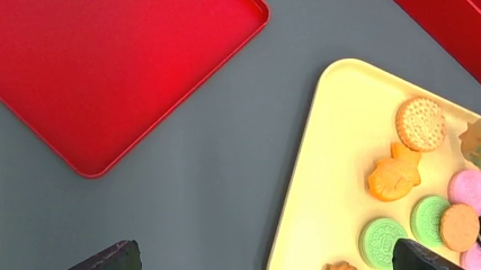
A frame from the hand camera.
(1) As seen from the camera, a string stretched from the lid @ x=65, y=25 to the gripper would run in which direction, right or left?
Solution: right
(2) If this photo were flipped horizontally, would the lid @ x=65, y=25 appear on the left or right side of the gripper?
Solution: right
